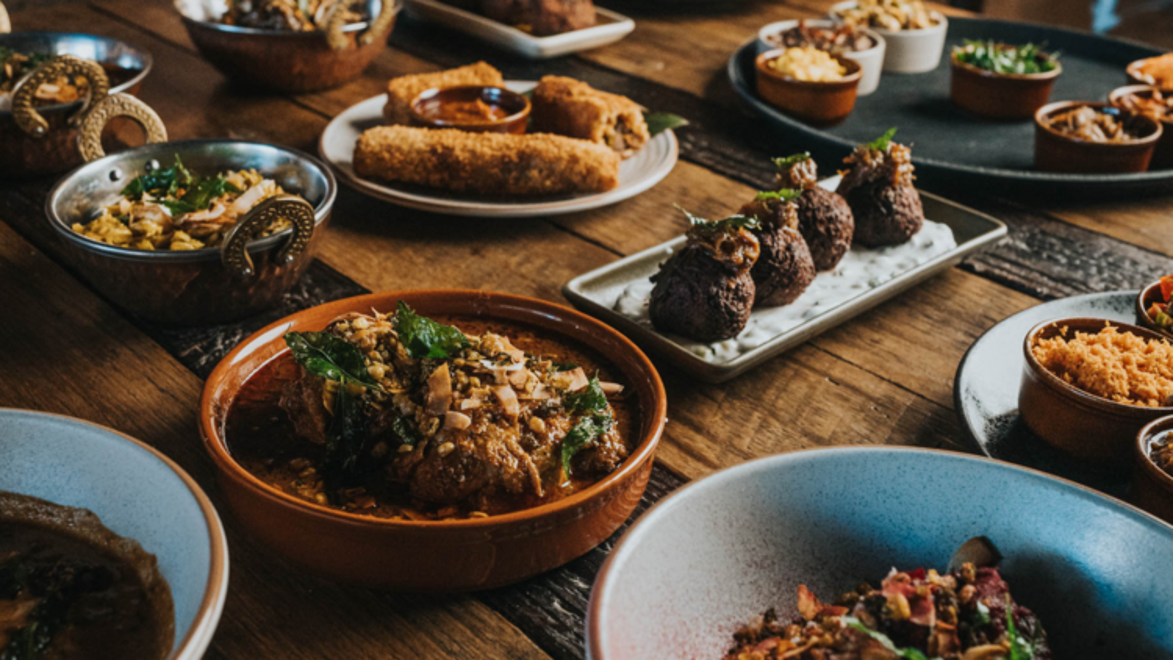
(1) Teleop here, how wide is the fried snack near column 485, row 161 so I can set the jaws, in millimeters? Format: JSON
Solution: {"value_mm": 36}
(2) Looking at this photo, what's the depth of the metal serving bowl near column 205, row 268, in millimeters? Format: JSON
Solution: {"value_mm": 615}
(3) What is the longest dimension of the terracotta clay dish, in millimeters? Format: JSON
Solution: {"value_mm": 185}
